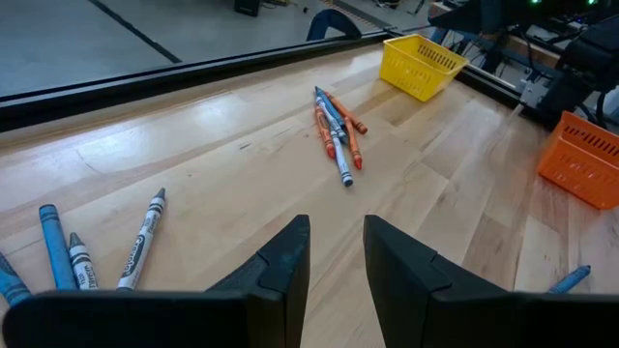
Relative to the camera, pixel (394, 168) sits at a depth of 0.338 m.
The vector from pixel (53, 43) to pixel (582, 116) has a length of 2.544 m.
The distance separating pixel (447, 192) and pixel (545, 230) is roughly 0.112 m.
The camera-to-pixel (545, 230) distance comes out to 0.330 m.
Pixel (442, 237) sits 0.277 m from the camera.
